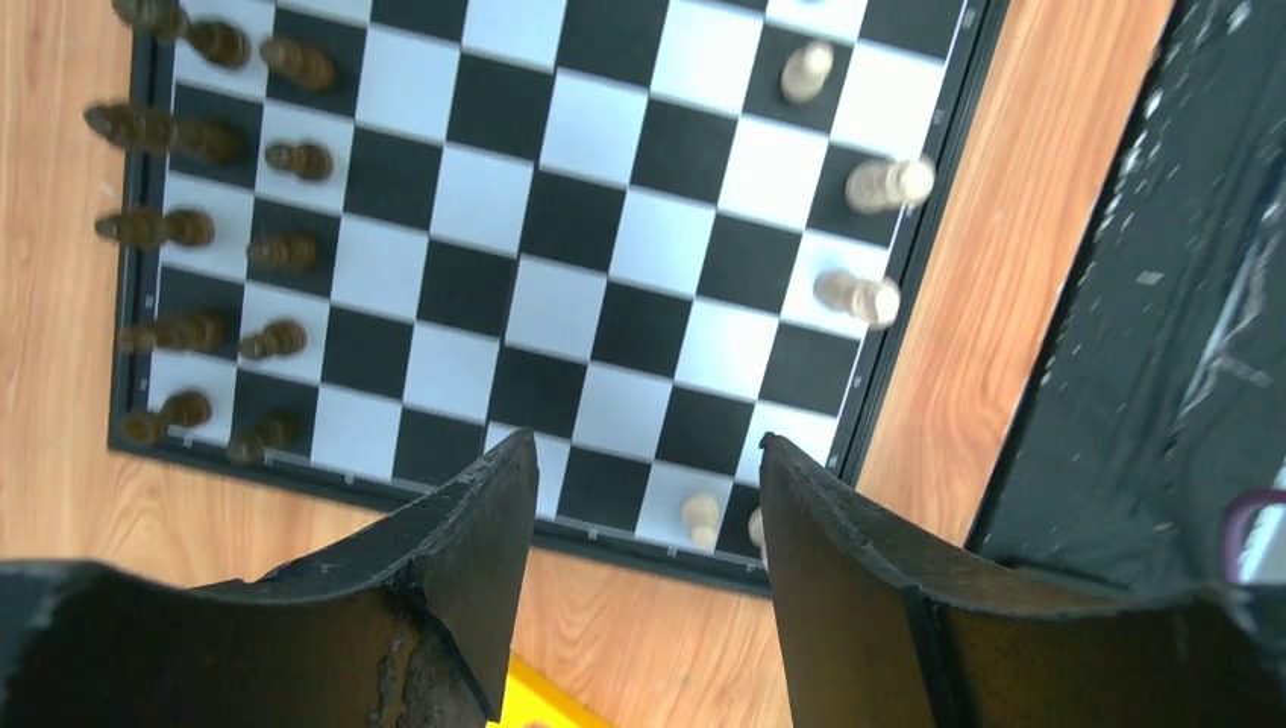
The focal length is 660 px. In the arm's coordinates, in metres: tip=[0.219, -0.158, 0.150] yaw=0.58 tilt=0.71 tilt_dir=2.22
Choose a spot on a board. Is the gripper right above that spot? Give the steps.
Board: pixel (578, 219)
Going straight down, the gripper lands at: (667, 358)
Error right in the image ≈ -0.036 m
Error up in the image ≈ 0.055 m
Image right, in the arm's axes = (cos(yaw), sin(yaw)) = (cos(0.58), sin(0.58)) = (0.836, 0.548)
Image up, in the arm's axes = (-sin(yaw), cos(yaw)) = (-0.548, 0.836)
Move = error right * image right + error up * image up = -0.036 * (0.836, 0.548) + 0.055 * (-0.548, 0.836) = (-0.060, 0.026) m
Target = tip + move = (0.219, -0.158) + (-0.060, 0.026) = (0.159, -0.132) m
Distance to move = sqrt((-0.060)^2 + 0.026^2) = 0.065 m
Lined up (within 0.02 m)? 0.065 >= 0.02, so no
